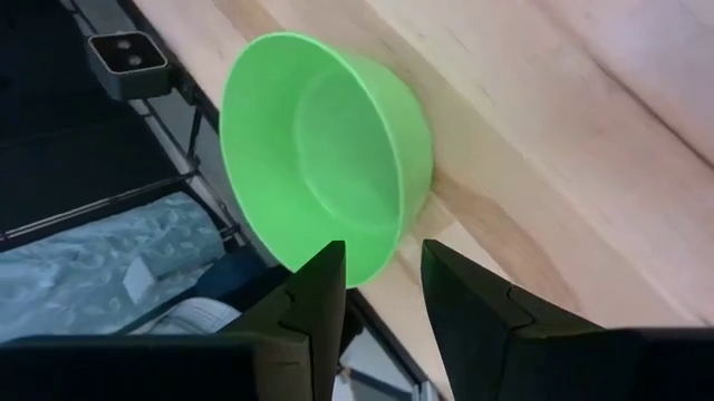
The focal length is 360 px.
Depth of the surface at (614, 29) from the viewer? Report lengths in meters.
0.113 m
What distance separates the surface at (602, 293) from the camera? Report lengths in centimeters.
14.3 cm
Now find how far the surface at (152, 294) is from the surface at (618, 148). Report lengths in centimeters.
121.6 cm
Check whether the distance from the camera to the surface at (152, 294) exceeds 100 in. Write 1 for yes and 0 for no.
0
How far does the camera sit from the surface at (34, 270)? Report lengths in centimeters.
166.6 cm
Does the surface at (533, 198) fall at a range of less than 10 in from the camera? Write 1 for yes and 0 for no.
1
